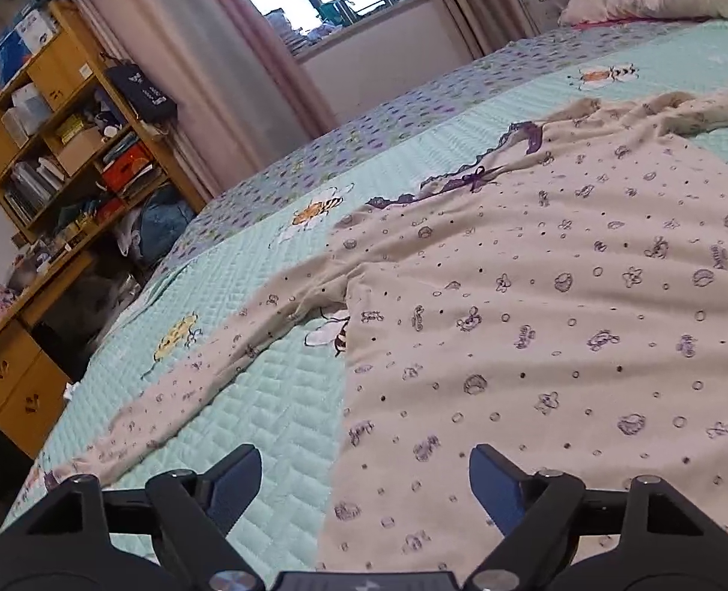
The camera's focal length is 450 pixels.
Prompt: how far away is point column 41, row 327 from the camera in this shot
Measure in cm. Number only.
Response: 149.9

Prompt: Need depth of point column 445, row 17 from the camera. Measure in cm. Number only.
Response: 219.3

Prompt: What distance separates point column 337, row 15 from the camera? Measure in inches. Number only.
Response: 99.7

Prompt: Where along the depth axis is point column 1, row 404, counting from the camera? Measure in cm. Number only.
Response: 107.5

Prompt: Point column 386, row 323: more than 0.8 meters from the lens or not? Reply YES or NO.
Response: NO.

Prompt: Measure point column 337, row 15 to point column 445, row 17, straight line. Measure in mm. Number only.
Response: 749

